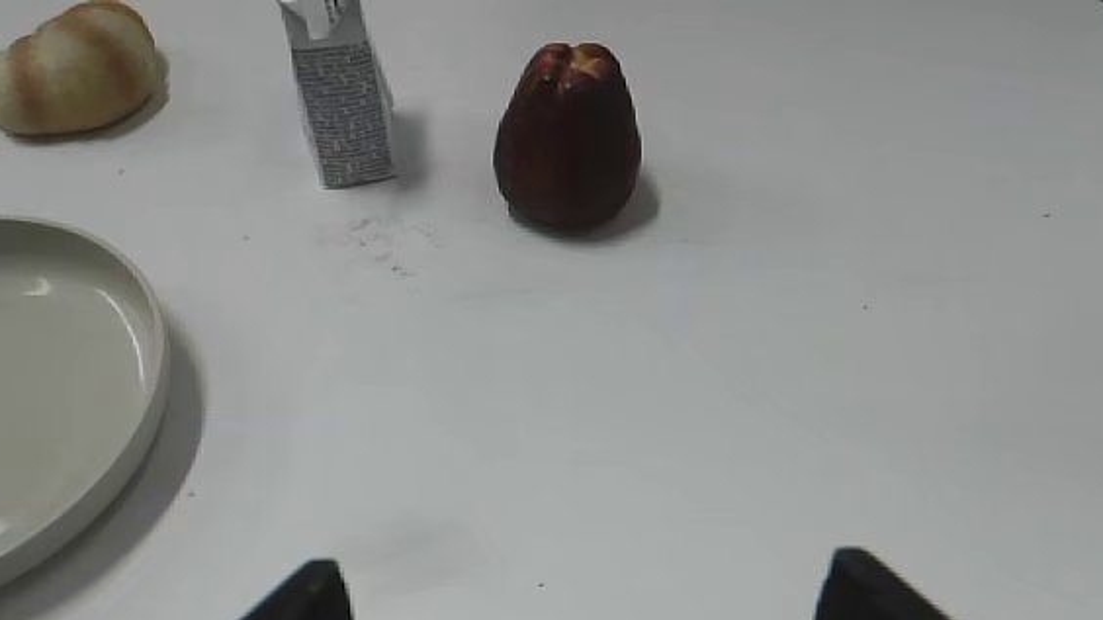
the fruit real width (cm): 7.4
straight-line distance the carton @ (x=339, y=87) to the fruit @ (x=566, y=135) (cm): 12.3
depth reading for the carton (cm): 49.3
